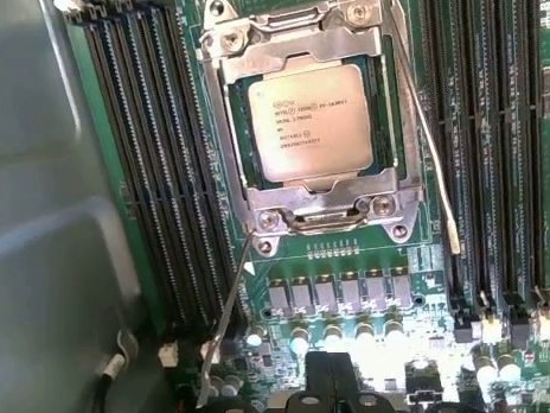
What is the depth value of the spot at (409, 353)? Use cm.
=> Measured from the camera, the spot at (409, 353) is 19.9 cm away.
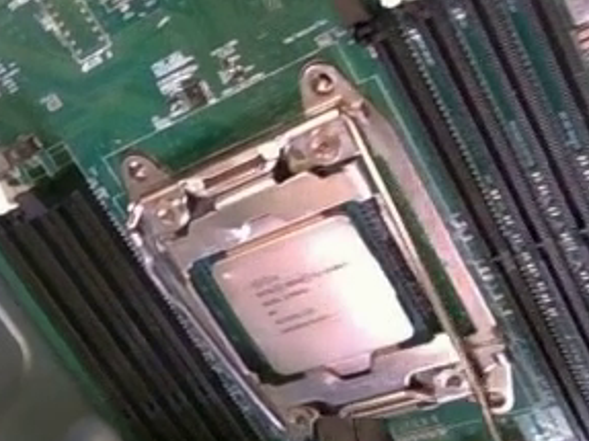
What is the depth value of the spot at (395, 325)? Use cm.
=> Measured from the camera, the spot at (395, 325) is 19.9 cm away.
